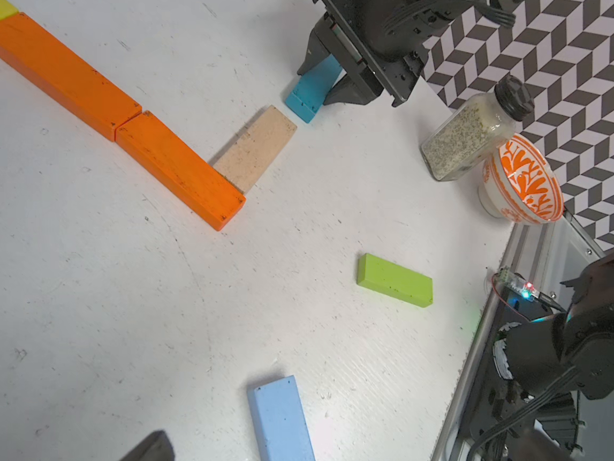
To line up with the tan block at (256, 156), the gripper must shift left.
To point straight at the teal block at (308, 98), the robot's hand shifts in its camera picture up.
To be in line with the teal block at (308, 98), the fingertips should slide 0.016 meters left.
The tan block at (256, 156) has a depth from the camera of 0.287 meters.
